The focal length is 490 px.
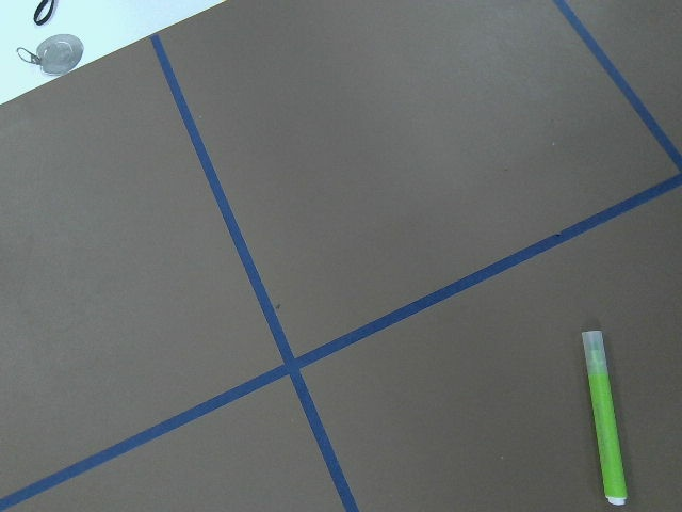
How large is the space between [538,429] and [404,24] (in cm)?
41.8

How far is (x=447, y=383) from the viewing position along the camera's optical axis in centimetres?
42.7

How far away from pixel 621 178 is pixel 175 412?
1.513ft

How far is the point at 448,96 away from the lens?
1.634ft

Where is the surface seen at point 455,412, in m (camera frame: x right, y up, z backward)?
(0.097, -0.131, -0.420)

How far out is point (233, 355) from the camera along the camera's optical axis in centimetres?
45.2

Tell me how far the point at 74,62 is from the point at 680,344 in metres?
0.78

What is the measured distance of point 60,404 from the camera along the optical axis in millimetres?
456

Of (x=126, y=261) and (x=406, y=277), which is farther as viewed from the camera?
(x=126, y=261)

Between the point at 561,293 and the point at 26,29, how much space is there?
2.560ft

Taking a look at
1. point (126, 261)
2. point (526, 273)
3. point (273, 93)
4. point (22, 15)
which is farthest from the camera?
point (22, 15)

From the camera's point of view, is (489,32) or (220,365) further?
(489,32)

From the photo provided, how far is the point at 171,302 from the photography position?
471 millimetres

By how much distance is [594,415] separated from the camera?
0.41m

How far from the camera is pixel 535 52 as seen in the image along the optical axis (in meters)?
0.50

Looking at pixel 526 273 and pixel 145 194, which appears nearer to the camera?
pixel 526 273

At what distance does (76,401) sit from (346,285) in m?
0.27

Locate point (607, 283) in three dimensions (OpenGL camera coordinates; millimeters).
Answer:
(235, -22, -435)

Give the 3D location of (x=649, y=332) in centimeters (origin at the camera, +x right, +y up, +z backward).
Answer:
(26.3, -6.3, -42.1)

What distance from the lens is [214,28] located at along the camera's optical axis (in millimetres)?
548

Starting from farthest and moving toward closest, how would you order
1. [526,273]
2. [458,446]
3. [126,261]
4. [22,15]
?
[22,15] > [126,261] > [526,273] > [458,446]

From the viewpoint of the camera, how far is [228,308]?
464 mm

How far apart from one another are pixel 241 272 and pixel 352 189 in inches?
5.26
